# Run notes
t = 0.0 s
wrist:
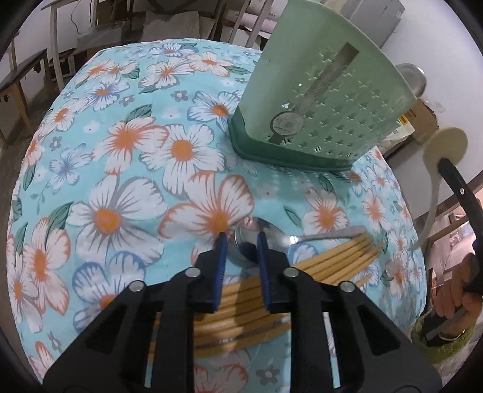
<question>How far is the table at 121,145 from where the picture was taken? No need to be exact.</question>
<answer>0.12 m</answer>
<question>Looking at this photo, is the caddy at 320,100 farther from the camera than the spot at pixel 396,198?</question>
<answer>No</answer>
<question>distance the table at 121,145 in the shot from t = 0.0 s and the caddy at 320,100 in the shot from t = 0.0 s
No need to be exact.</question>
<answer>0.16 m</answer>
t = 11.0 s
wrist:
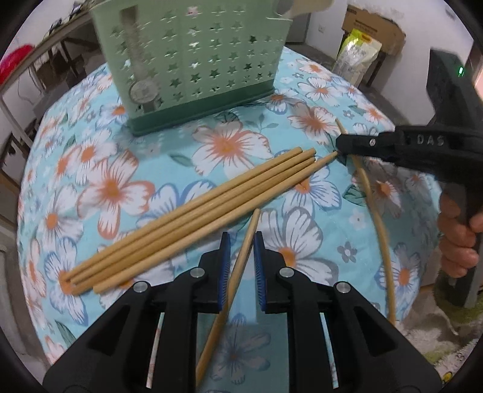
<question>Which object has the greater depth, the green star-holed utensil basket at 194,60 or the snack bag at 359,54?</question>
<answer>The snack bag</answer>
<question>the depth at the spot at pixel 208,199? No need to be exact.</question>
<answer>0.13 m</answer>
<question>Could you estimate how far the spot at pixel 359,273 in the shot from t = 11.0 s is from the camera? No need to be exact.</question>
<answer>0.11 m</answer>
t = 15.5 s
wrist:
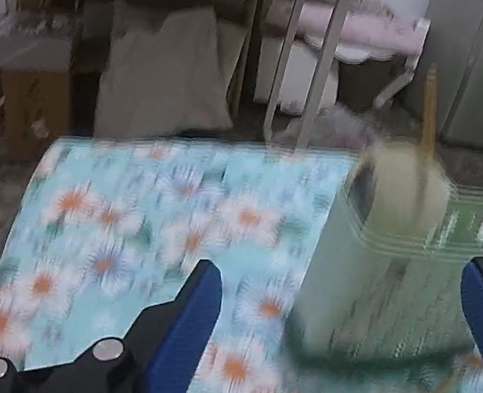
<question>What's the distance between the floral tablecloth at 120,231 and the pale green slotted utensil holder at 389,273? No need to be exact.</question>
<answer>0.25 m</answer>
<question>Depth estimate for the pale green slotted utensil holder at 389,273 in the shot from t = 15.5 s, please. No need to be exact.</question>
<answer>0.23 m</answer>
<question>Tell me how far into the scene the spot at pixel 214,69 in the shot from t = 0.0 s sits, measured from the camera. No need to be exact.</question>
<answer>0.21 m</answer>
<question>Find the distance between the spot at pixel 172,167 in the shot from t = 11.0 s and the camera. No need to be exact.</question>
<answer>0.14 m</answer>
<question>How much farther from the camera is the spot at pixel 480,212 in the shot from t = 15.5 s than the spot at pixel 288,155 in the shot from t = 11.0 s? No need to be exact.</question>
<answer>0.14 m</answer>
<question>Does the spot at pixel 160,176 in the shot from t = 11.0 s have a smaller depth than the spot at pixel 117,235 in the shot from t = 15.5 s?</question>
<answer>Yes</answer>
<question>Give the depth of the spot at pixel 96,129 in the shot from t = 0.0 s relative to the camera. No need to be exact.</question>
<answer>0.12 m</answer>
